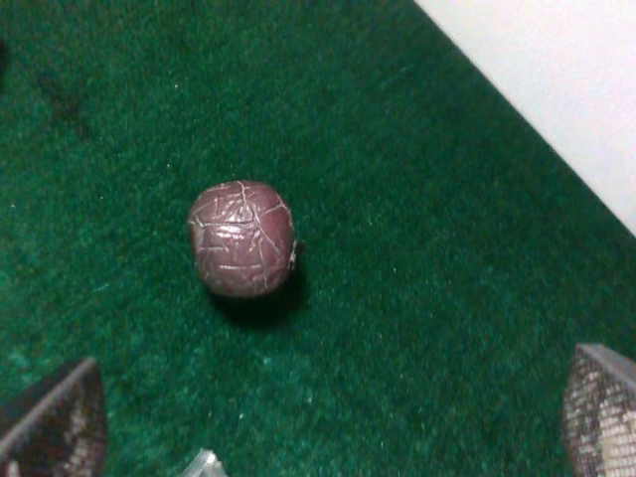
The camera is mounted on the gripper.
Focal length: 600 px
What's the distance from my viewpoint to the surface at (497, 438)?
approx. 34.4 cm

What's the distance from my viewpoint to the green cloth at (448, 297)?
approx. 35.6 cm

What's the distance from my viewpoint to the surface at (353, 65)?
approx. 37.9 cm

